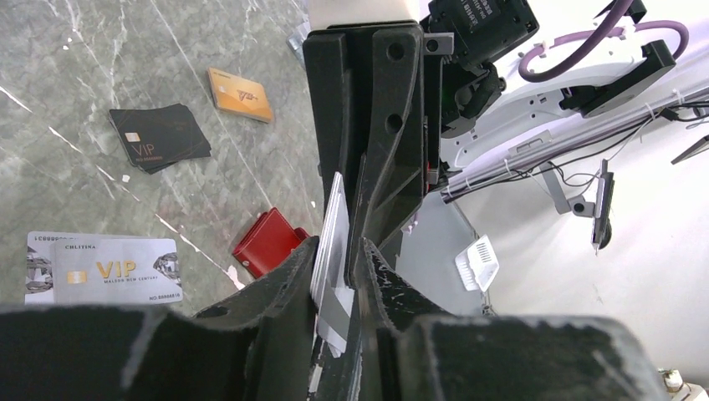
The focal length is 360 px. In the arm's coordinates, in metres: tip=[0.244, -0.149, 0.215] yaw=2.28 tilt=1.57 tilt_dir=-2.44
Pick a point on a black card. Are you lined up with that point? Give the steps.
Black card: at (163, 139)
Spot straight below the gripper: (120, 342)
Offset right in the picture ≈ -0.034 m (measured in the arm's xy plane; from this camera angle, the point appears right of the landing spot)
Offset up in the picture ≈ 0.180 m
Picture right, in the arm's axes = (cos(yaw), sin(yaw)) = (cos(2.28), sin(2.28)) = (-0.651, 0.759)
Picture up, in the arm's axes = (-sin(yaw), cos(yaw)) = (-0.759, -0.651)
Move = offset right · picture right + offset up · picture up = -0.034 · (-0.651, 0.759) + 0.180 · (-0.759, -0.651) = (-0.114, -0.143) m
Goal = tip + move = (0.244, -0.149) + (-0.114, -0.143) = (0.130, -0.292) m
Length of the move = √((-0.114)² + (-0.143)²) = 0.183 m
Lined up (within 0.02 m)? 0.183 ≥ 0.02, so no
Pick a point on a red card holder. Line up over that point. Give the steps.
Red card holder: at (272, 238)
Spot straight below the gripper: (120, 342)
Offset right in the picture ≈ 0.104 m
Offset up in the picture ≈ 0.135 m
Picture right, in the arm's axes = (cos(yaw), sin(yaw)) = (cos(2.28), sin(2.28)) = (-0.651, 0.759)
Picture up, in the arm's axes = (-sin(yaw), cos(yaw)) = (-0.759, -0.651)
Move = offset right · picture right + offset up · picture up = 0.104 · (-0.651, 0.759) + 0.135 · (-0.759, -0.651) = (-0.170, -0.009) m
Goal = tip + move = (0.244, -0.149) + (-0.170, -0.009) = (0.074, -0.158) m
Length of the move = √((-0.170)² + (-0.009)²) = 0.170 m
Already lined up (within 0.02 m)? 0.170 ≥ 0.02, so no
